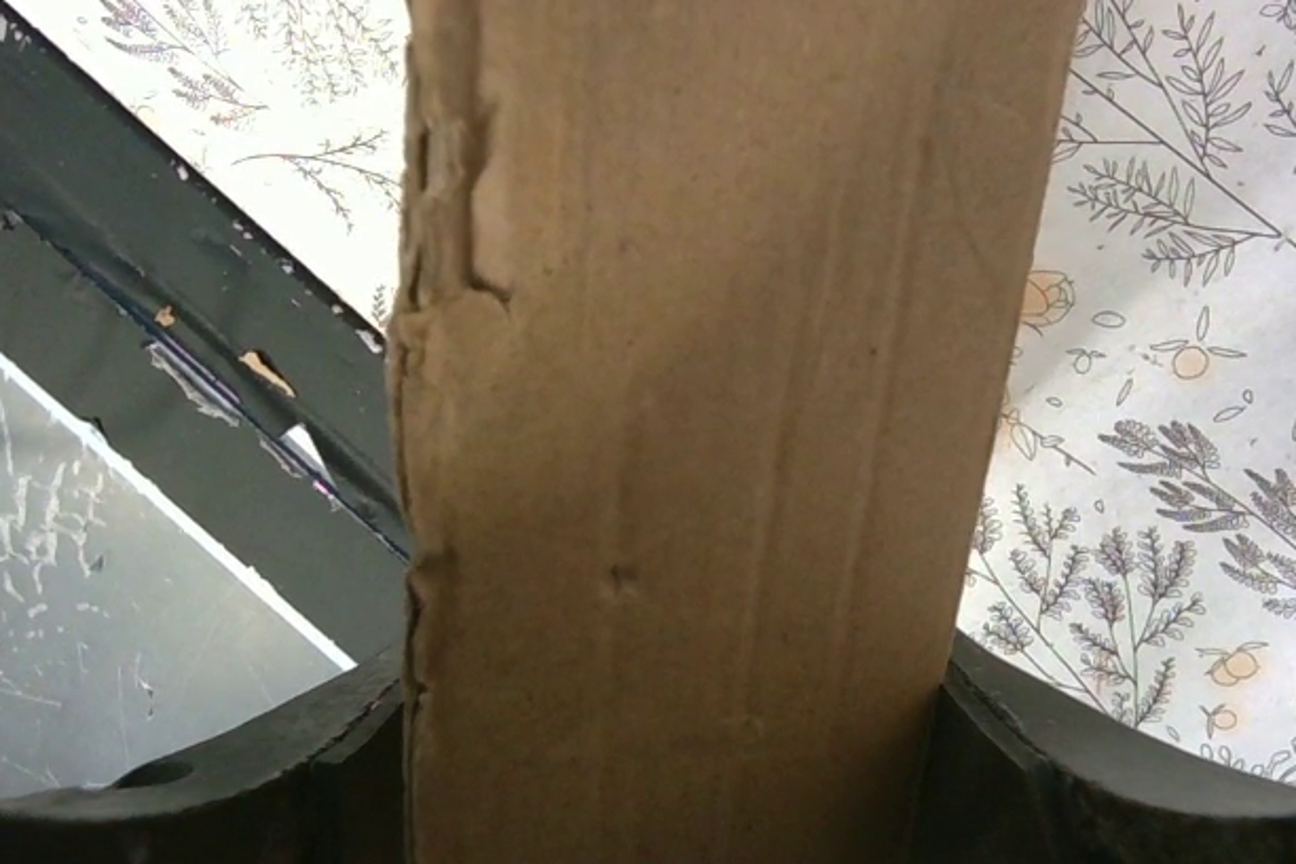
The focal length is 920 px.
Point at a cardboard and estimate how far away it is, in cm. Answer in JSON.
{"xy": [732, 146], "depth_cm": 7.1}
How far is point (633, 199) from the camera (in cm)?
7.1
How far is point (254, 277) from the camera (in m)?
0.33
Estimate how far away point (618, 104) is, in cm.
6.9
